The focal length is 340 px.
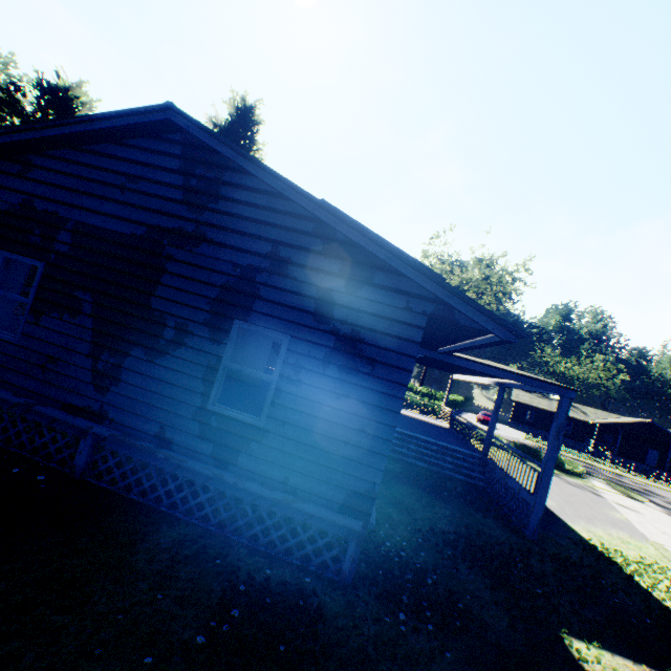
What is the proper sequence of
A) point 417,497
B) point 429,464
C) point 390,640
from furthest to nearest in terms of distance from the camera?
point 429,464 → point 417,497 → point 390,640

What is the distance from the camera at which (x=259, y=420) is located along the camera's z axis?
5.65 metres

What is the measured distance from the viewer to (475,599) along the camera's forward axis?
5.89 metres

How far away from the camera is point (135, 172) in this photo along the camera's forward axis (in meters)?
6.32

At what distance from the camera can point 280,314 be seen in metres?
5.73

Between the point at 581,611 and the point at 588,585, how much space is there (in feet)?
4.58

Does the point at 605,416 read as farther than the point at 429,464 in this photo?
Yes

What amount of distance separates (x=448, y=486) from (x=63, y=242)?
42.6 feet

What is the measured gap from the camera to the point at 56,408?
609 cm

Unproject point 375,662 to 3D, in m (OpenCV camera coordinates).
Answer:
(0.49, 3.94, 4.05)

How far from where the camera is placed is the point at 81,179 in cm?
646

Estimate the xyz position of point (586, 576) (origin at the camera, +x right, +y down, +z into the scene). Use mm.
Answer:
(6081, 5827, 8125)

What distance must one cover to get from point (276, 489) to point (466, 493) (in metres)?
8.83

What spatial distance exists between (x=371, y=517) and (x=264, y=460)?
1.99 m

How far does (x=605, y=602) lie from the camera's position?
7.14 meters

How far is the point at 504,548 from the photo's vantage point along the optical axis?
8.29 m

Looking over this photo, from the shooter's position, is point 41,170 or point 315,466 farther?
point 41,170

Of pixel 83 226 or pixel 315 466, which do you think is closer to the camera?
pixel 315 466

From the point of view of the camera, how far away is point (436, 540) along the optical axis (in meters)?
7.61

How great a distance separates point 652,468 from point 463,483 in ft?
152

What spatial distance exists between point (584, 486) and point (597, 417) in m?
38.7

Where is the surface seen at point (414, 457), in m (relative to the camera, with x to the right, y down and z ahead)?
(3.50, 5.41, 14.85)

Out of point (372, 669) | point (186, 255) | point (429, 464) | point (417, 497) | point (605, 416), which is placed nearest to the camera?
point (372, 669)
